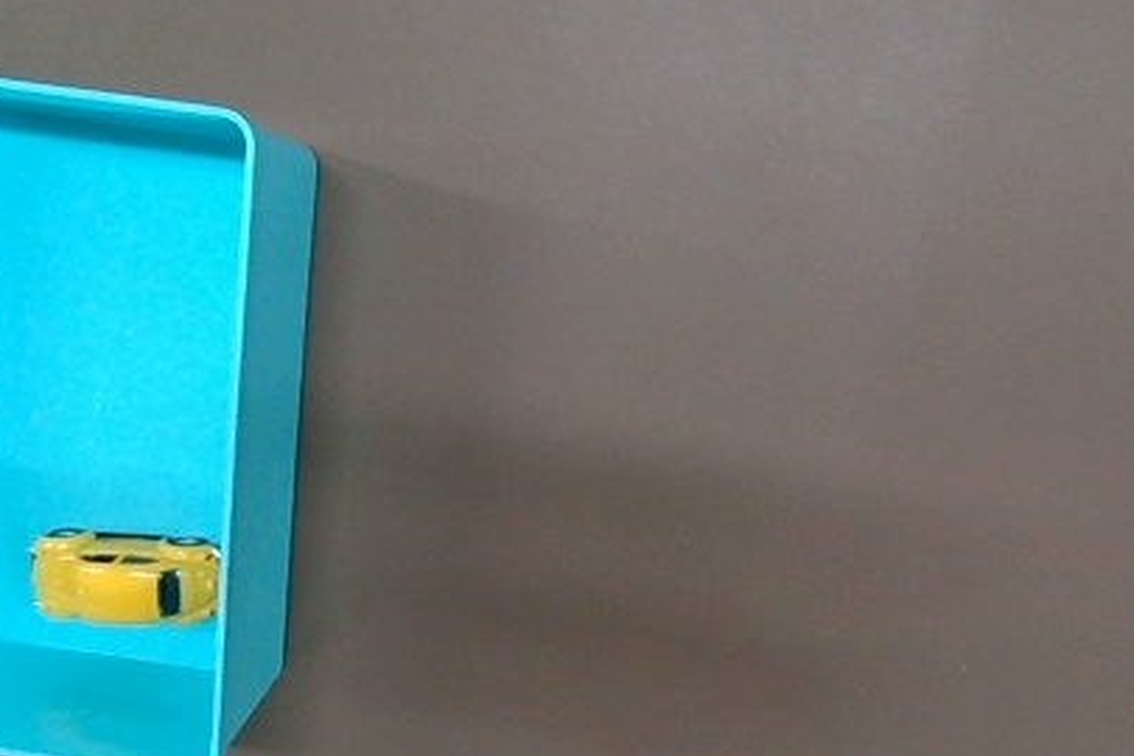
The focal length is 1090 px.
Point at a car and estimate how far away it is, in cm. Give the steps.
Location: (130, 581)
Edge pixels: (121, 626), (128, 537)
Size in the image = √((128 − 121)² + (626 − 537)²) = 89 px
Real size ≈ 4.8 cm
Depth = focal length × real size / size in the image = 1090 × 4.8 / 89 = 58.8 cm
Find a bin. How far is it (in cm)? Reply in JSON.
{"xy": [259, 424], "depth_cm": 52.0}
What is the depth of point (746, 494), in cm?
58.4
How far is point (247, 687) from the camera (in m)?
0.553
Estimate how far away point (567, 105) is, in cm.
55.2
